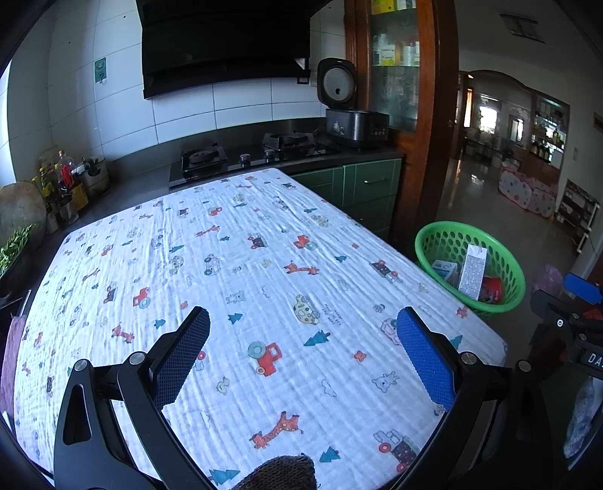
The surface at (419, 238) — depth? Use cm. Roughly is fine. 43
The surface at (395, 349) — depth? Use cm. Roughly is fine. 23
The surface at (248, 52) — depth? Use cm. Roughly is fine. 84
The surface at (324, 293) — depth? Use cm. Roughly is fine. 30
